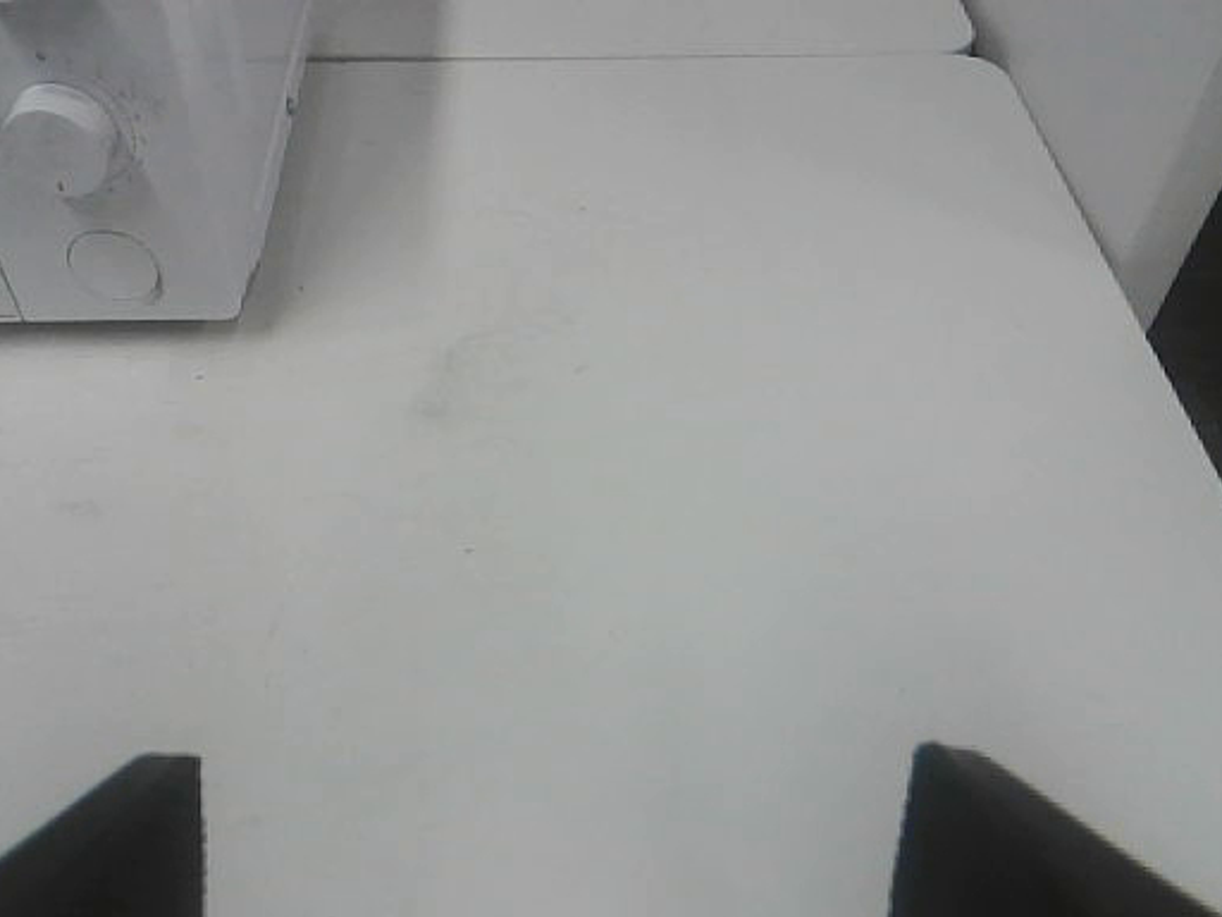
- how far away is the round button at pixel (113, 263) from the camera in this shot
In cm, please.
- approximately 49.3cm
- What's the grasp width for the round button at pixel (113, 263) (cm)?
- approximately 3.6cm
